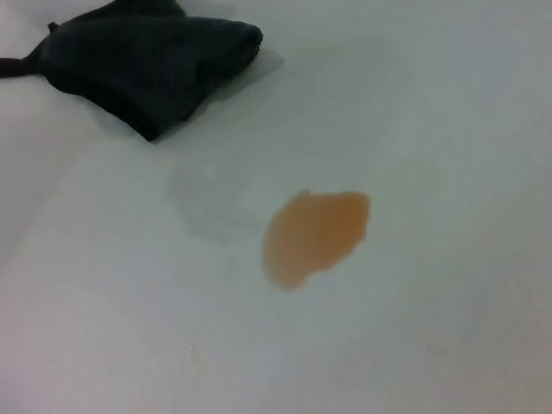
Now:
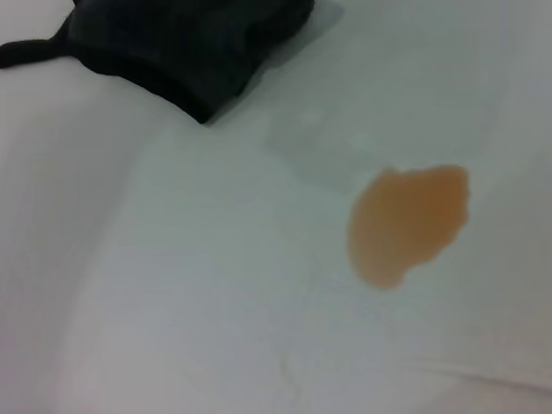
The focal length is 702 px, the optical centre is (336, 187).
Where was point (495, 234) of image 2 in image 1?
[385, 251]
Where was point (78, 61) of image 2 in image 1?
[46, 79]
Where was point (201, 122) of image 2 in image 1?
[149, 140]
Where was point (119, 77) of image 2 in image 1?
[81, 96]
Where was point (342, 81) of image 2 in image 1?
[275, 117]
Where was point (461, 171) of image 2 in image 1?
[365, 197]
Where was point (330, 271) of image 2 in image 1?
[245, 272]
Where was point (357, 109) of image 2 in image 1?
[284, 141]
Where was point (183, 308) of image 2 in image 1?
[112, 296]
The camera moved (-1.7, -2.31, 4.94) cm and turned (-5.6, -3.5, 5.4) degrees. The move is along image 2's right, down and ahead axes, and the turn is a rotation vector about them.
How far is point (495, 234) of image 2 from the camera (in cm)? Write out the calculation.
In image 1: (385, 251)
Lens distortion: small
With the camera's turn undone = (385, 251) rotated by (5.6, 3.5, -5.4) degrees = (431, 176)
Parallax in x = 431 - 495 = -64 px
Pixels from centre = 431 - 336 = 95 px
Depth = (focal length * move right - pixels from centre * move ahead) / parallax = (702 * (-1.7) - 95 * 4.94) / (-64) = (-1193.4 - 469.3) / (-64) = -1662.7 / (-64) = 26.0 cm
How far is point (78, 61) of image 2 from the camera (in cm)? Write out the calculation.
In image 1: (46, 79)
Lens distortion: small
With the camera's turn undone = (46, 79) rotated by (5.6, 3.5, -5.4) degrees = (78, 37)
Parallax in y = 37 - 61 = -24 px
Pixels from centre = 37 - 187 = -150 px
Depth = (focal length * move down - pixels from centre * move ahead) / parallax = (702 * (-2.31) - (-150) * 4.94) / (-24) = (-1621.62 - (-741)) / (-24) = -880.62 / (-24) = 36.7 cm
